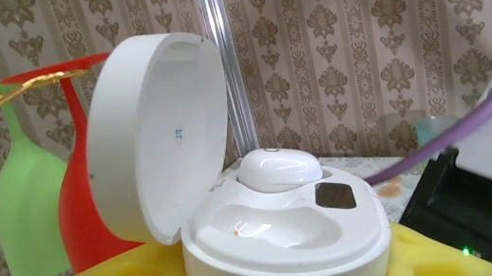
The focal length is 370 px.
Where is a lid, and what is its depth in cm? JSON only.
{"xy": [159, 106], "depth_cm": 7.4}
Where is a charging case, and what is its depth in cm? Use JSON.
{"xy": [285, 263], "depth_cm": 5.3}
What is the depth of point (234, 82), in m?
0.919
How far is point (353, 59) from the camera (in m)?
0.786
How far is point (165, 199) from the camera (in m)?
0.071
